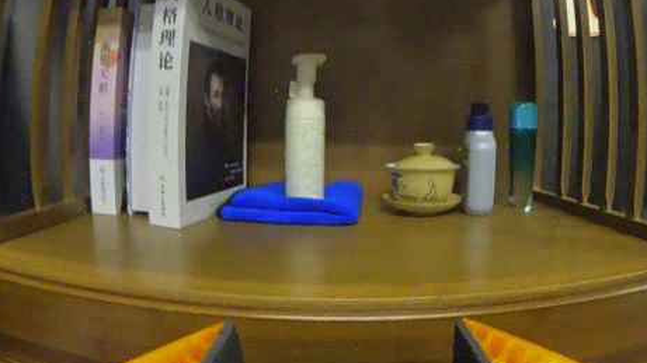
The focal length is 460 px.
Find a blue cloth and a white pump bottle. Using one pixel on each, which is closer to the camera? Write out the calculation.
Blue cloth: at (257, 203), depth ≈ 43.8 cm
White pump bottle: at (301, 103), depth ≈ 49.1 cm
Compare the depths: 43.8 < 49.1
Answer: blue cloth
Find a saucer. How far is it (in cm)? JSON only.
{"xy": [413, 208], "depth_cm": 47.2}
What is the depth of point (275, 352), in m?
0.227
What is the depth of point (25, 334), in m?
0.219
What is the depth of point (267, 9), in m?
0.594
